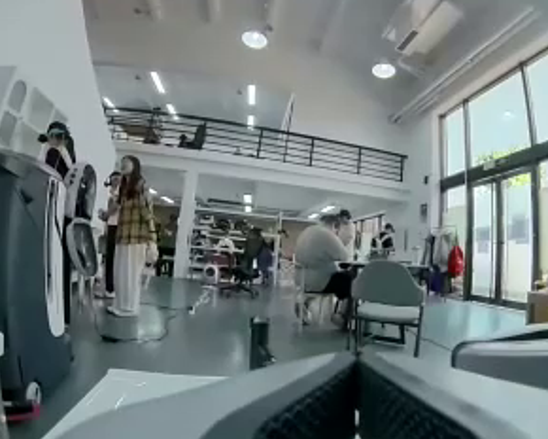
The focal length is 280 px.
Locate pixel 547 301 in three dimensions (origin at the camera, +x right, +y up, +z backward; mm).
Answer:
(2920, -964, -2148)

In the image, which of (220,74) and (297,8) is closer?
(297,8)

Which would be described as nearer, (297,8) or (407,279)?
(407,279)

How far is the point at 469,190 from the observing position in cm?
483.8

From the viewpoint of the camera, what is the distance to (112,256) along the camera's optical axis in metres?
3.604

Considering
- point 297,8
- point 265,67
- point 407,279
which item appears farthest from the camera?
point 265,67

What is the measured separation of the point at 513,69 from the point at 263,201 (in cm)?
583.0

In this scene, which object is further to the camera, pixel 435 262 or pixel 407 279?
pixel 435 262

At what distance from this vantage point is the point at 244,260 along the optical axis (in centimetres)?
470.4

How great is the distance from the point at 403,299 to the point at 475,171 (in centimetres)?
465.8

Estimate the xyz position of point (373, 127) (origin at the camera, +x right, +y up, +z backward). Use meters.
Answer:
(2.327, 2.262, -6.436)

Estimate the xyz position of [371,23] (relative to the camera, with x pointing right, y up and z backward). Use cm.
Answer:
(173.7, 396.8, -481.1)

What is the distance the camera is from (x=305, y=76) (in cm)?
619.0

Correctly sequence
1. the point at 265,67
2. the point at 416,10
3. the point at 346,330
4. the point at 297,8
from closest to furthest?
the point at 346,330 < the point at 416,10 < the point at 297,8 < the point at 265,67

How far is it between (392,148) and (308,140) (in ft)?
6.898

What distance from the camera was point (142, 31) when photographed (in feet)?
19.443

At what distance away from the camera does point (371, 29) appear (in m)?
4.942

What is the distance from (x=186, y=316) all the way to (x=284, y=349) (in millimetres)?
1310

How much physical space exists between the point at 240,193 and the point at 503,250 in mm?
5420

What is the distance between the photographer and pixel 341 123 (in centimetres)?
637.3

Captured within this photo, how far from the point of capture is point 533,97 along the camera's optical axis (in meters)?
3.281

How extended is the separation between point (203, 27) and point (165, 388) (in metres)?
7.287

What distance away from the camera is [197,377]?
2.134ft
